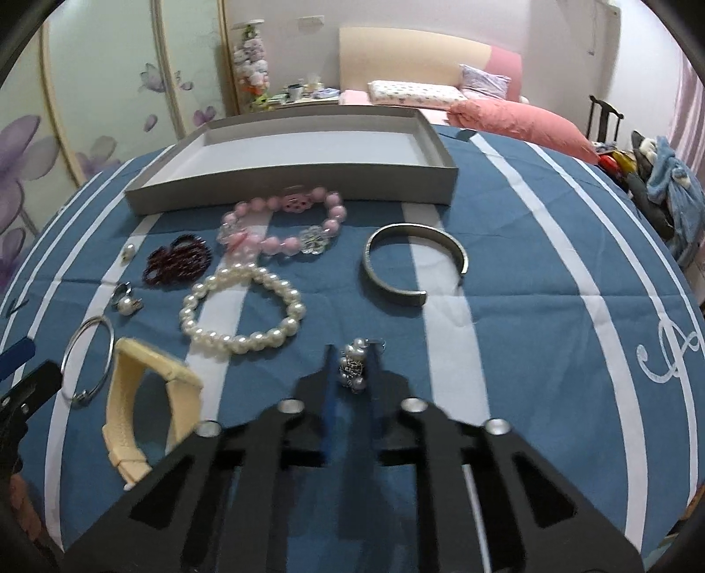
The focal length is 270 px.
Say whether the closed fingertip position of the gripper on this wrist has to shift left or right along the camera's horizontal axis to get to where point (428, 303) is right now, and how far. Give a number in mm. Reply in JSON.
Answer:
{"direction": "right", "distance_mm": 43}

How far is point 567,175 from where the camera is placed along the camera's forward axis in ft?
0.948

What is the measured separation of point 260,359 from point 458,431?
102mm

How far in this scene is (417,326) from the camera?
5.55 inches

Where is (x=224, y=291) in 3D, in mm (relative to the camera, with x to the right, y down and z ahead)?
(-80, 3, 159)

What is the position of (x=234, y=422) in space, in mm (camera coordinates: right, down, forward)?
(-56, 64, 108)

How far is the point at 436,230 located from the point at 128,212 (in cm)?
34.0

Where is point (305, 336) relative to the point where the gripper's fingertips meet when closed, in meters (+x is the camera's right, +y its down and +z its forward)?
(-0.025, -0.010, 0.010)

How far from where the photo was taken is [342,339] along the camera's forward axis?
13.7 cm

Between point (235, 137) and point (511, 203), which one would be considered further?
point (235, 137)

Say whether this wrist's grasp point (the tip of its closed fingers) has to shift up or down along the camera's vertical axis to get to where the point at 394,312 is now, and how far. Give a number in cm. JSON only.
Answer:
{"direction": "up", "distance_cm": 2.2}

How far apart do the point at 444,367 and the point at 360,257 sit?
0.087 meters

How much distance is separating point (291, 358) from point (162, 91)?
1683mm

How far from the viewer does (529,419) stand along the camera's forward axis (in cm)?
10.3

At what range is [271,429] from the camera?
0.064 m

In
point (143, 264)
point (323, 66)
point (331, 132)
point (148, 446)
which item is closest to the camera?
point (148, 446)

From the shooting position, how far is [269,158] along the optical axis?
0.919 feet

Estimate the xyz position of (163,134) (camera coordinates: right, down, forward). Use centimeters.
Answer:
(-103.0, -82.6, 104.2)

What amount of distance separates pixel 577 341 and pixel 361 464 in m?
0.149

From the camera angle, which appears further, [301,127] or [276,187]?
[301,127]

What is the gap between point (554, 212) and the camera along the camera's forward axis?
0.712ft

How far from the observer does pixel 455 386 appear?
4.69 inches

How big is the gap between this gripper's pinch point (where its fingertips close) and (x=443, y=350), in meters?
0.046

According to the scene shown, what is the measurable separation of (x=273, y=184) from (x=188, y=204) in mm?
95

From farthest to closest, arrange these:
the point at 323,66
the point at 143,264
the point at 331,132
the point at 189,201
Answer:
the point at 323,66, the point at 331,132, the point at 189,201, the point at 143,264

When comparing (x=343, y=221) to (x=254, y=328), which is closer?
(x=254, y=328)

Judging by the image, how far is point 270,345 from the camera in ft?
0.443
